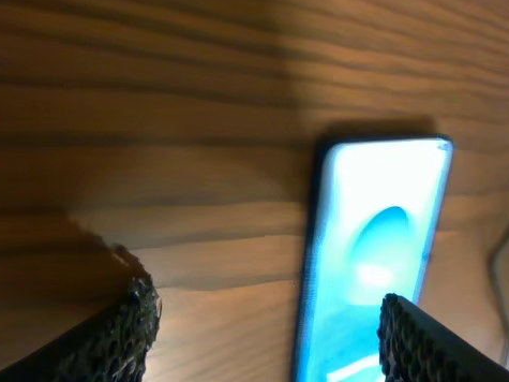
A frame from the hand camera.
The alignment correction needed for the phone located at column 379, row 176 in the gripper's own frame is 1.7 inches right and 0.8 inches up.
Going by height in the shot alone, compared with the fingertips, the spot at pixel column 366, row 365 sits lower.
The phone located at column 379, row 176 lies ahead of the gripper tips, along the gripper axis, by 1.8 inches.
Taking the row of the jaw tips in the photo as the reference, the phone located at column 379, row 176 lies above it.
